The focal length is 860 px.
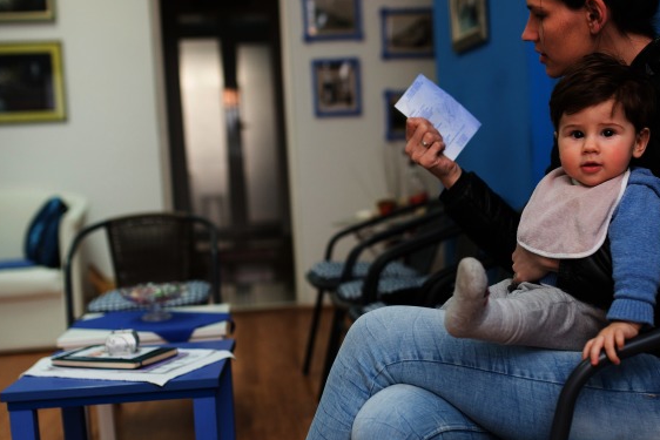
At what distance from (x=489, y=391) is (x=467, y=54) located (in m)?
2.73

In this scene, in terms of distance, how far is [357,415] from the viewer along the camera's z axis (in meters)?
1.33

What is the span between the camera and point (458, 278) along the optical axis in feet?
3.89

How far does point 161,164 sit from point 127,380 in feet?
13.4

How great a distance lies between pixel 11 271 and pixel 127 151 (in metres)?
1.28

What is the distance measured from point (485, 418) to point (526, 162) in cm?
192

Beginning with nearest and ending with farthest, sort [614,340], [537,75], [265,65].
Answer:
[614,340] → [537,75] → [265,65]

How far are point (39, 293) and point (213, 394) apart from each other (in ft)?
10.6

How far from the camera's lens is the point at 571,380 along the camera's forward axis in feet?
3.83

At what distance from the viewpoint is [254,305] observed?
577 centimetres

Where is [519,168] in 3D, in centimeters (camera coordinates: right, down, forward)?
(71, -19, 318)

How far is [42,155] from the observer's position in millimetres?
5564

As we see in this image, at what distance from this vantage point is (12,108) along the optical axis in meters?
5.53

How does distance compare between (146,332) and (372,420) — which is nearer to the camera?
(372,420)

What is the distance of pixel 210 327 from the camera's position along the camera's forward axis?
2467mm

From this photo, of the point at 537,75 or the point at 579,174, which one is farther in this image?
the point at 537,75

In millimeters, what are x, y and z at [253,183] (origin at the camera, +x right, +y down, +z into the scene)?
(-777, -368, 8726)

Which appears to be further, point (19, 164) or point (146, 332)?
point (19, 164)

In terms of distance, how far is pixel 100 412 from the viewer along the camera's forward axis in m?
2.50

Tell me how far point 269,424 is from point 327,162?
293 cm

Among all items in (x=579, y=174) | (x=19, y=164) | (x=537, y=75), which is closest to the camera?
(x=579, y=174)

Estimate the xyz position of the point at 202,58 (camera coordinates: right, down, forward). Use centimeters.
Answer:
(-126, -160, 857)

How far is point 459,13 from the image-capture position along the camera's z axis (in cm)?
380
